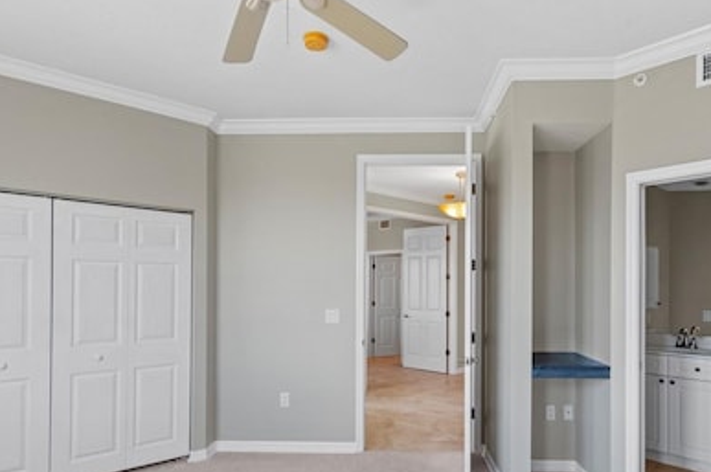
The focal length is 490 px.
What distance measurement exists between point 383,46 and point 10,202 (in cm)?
256

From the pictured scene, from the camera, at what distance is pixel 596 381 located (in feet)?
9.88

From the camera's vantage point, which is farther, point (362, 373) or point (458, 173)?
point (458, 173)

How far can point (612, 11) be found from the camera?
2.43 m

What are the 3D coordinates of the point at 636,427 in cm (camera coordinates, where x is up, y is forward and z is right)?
(-111, 263, 163)

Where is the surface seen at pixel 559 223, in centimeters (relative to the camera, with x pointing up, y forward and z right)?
(8, 355, 151)

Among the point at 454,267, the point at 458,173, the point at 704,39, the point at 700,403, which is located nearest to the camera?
the point at 704,39

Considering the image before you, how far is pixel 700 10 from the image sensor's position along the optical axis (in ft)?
7.76

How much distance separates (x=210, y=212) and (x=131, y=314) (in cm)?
97

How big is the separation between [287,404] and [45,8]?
2.93 metres

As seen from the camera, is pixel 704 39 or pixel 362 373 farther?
pixel 362 373

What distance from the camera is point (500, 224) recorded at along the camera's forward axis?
3.35m

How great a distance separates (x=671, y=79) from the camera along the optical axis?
2682 millimetres

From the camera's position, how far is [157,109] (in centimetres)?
382

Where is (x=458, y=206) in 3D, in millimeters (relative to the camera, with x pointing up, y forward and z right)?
(382, 6909, 1470)

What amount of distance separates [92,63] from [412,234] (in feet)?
18.7

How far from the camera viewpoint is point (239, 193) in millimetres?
4153

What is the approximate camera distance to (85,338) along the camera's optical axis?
134 inches

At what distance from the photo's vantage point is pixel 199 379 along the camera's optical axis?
150 inches

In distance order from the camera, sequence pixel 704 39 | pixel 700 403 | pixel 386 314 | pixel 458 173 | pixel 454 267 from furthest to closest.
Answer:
pixel 386 314 > pixel 454 267 > pixel 458 173 > pixel 700 403 > pixel 704 39

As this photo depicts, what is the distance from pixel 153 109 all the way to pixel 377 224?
5640 mm

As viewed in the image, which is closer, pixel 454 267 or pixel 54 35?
pixel 54 35

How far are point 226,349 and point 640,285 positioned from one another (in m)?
3.05
